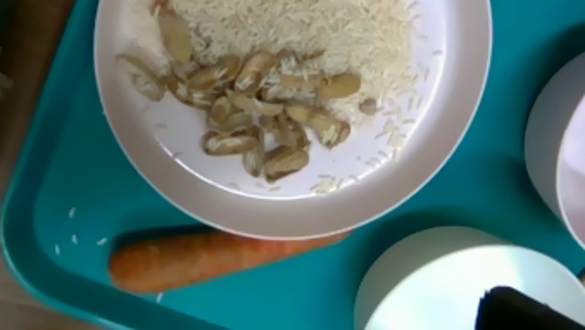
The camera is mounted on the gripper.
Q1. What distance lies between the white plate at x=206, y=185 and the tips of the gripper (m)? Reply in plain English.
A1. Straight-line range from the fingertips to the white plate at x=206, y=185: 0.191 m.

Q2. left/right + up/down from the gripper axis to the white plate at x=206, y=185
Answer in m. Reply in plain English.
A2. The sideways and vertical offset from the gripper's axis to the white plate at x=206, y=185 is 0.002 m left and 0.088 m down.

